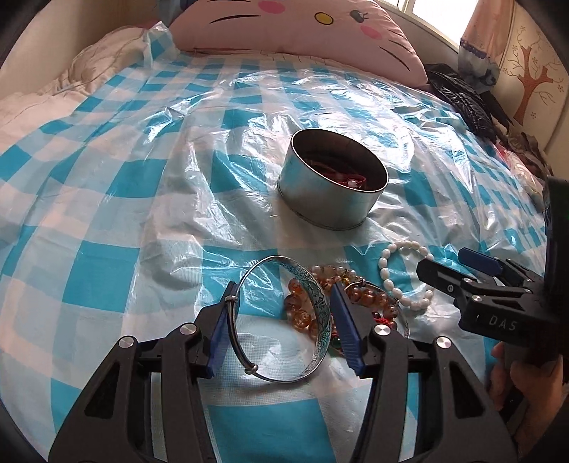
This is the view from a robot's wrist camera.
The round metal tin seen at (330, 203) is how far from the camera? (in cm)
It's roughly 17.2 cm from the lens.
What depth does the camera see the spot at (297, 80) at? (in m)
Roughly 0.487 m from the viewpoint.
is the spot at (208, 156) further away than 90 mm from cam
yes
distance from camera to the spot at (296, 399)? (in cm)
The depth is 8.3 cm.
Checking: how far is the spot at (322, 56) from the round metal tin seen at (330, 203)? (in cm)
About 79.2 cm, straight-line.
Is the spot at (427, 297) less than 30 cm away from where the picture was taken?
yes
